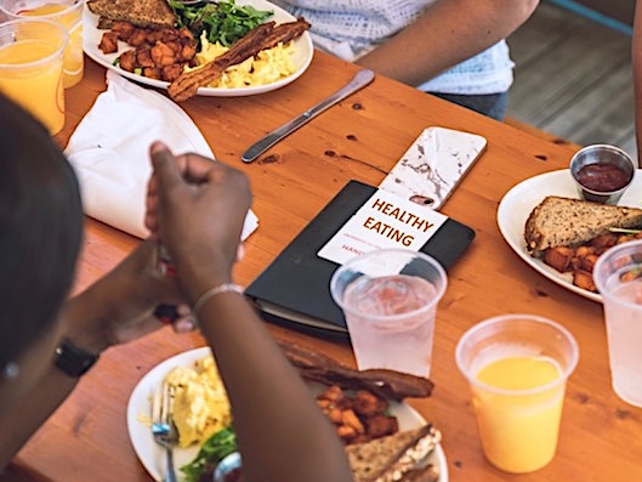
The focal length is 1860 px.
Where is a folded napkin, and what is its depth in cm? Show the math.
Location: (128, 151)
Edge pixels: (118, 226), (140, 88)
Size in the image = √((140 - 118)² + (226 - 88)²) = 140 px
True size ≈ 13.6 cm
Depth = focal length × true size / size in the image = 1860 × 13.6 / 140 = 180.7 cm
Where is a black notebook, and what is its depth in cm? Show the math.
Location: (313, 273)
Edge pixels: (255, 302), (459, 222)
Size in the image = √((459 - 255)² + (302 - 222)²) = 219 px
True size ≈ 19.6 cm
Depth = focal length × true size / size in the image = 1860 × 19.6 / 219 = 166.5 cm
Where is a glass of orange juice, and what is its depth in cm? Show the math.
Location: (517, 386)
Edge pixels: (515, 315), (521, 472)
Size in the image = √((521 - 515)² + (472 - 315)²) = 157 px
True size ≈ 12.6 cm
Depth = focal length × true size / size in the image = 1860 × 12.6 / 157 = 149.3 cm
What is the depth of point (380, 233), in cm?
171.5
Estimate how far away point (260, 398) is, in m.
1.424
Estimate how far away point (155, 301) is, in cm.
152.7
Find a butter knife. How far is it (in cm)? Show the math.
Location: (307, 115)
Edge pixels: (242, 159), (373, 72)
Size in the image = √((373 - 242)² + (159 - 72)²) = 157 px
True size ≈ 16.0 cm
Depth = focal length × true size / size in the image = 1860 × 16.0 / 157 = 189.6 cm
